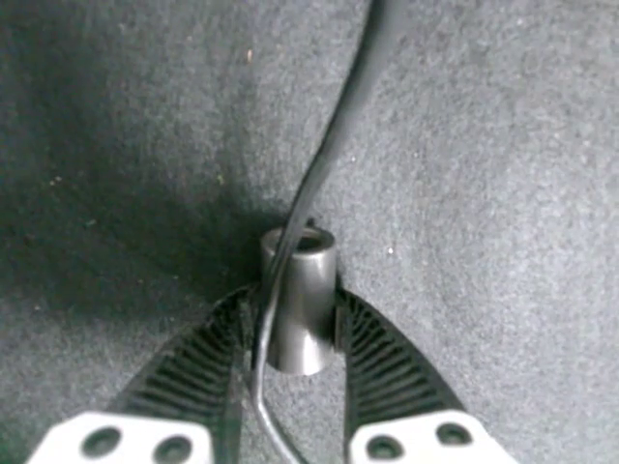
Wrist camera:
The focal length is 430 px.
9 inches: is the surface at (486,133) farther than that from the camera?
Answer: nope
distance from camera to the surface at (338,85) (inches)?
Answer: 3.9 inches
How far is it from the surface at (486,133) over to the surface at (116,75) (inches)?
Answer: 3.3 inches
need distance the surface at (89,246) to the dark grey tubular sleeve at (299,275)
Report lengths in inches.
Answer: 2.2 inches
